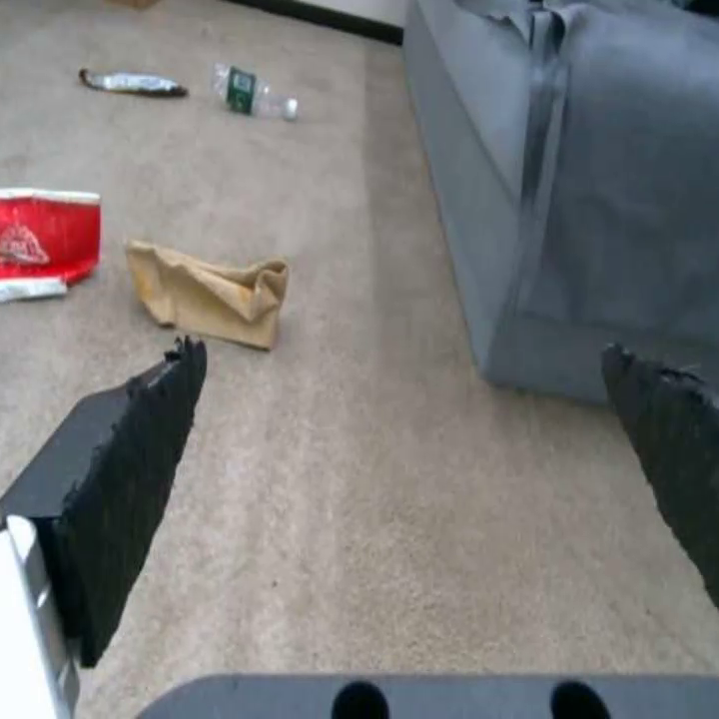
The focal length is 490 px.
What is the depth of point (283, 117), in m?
1.08
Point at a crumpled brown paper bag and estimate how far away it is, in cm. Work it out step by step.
Position in the image: (210, 295)
Endpoints: (134, 286), (281, 306)
Size in the image = √((281 − 134)² + (306 − 286)²) = 148 px
Actual size ≈ 17.0 cm
Depth = focal length × actual size ÷ size in the image = 490 × 17.0 ÷ 148 = 56.3 cm
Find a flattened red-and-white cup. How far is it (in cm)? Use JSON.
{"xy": [10, 241], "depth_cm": 53.6}
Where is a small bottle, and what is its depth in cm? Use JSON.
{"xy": [251, 91], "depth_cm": 102.9}
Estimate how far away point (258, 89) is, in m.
1.04
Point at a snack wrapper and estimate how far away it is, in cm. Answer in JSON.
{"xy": [132, 82], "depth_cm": 100.8}
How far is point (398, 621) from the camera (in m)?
0.39
